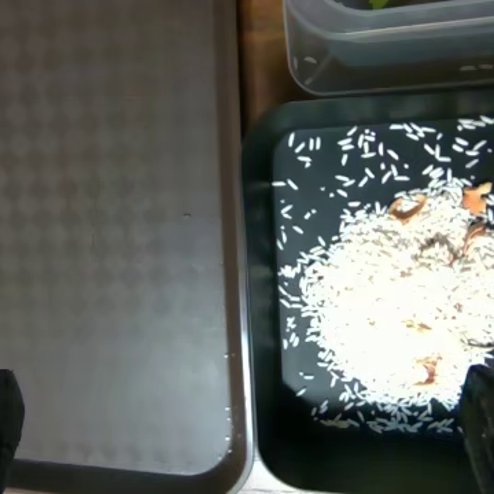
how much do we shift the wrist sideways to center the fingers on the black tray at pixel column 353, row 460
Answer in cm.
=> right: 6.6cm
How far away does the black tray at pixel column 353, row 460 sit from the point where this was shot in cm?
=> about 24.3cm
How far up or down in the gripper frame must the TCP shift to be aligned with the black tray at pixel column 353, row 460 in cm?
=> down: 13.7cm
